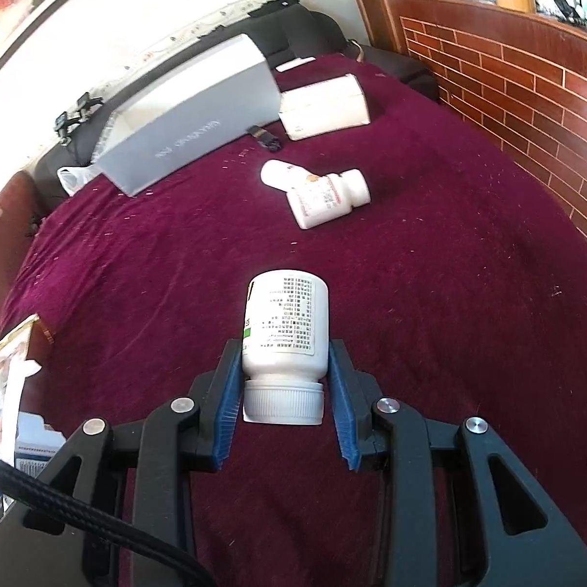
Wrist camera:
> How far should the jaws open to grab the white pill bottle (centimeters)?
Around 3 cm
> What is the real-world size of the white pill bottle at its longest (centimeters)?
Around 6 cm
